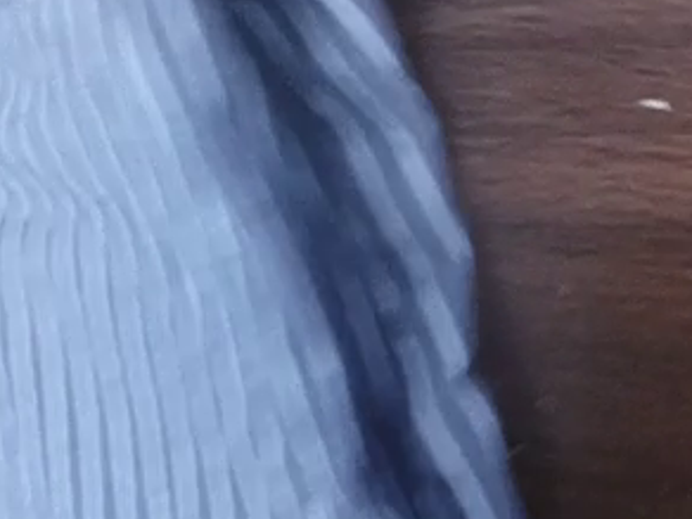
How far does the camera sit from pixel 430,164? approx. 113 mm
Quick one: depth of pixel 36,335? approx. 135 mm
Please compute the straight-line distance between pixel 430,164 and pixel 344,55. approx. 20 mm
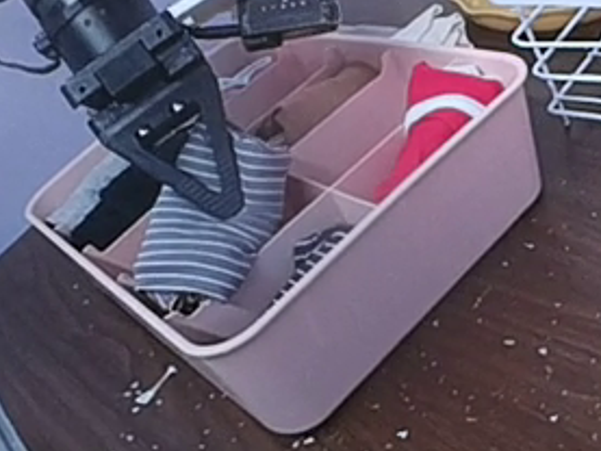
How far does the camera sit from pixel 402,387? approx. 359 mm
Quick one: depth of pixel 539,1? approx. 372 mm
Please compute the straight-line distance between pixel 539,1 and pixel 289,324. approx. 217 mm
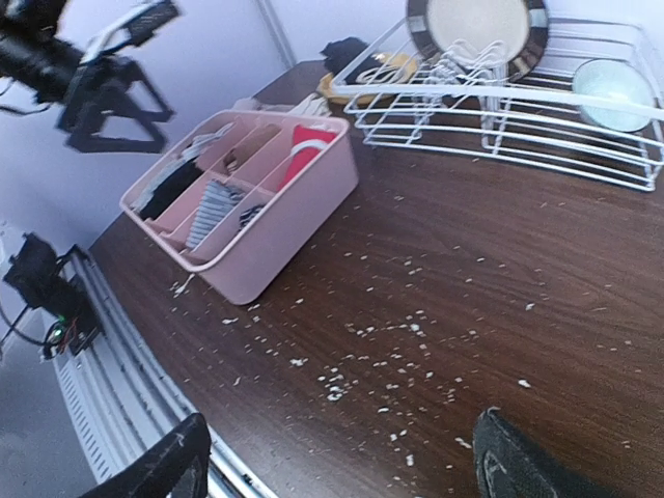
How far does the camera sit from pixel 273,18? approx. 779 mm
Quick one: depth of pixel 453,15? approx. 442 mm
Please compute the straight-line distance between pixel 480,245 and pixel 244,248. approx. 226 mm
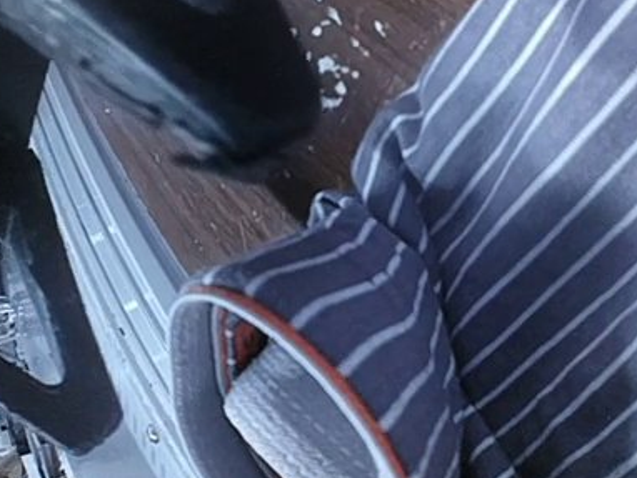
How far does the camera sit from pixel 17,97? approx. 124 mm
Quick one: depth of pixel 622,262? approx. 68 mm
Please compute the straight-line distance between pixel 622,262 and pixel 14,205. approx. 133 mm
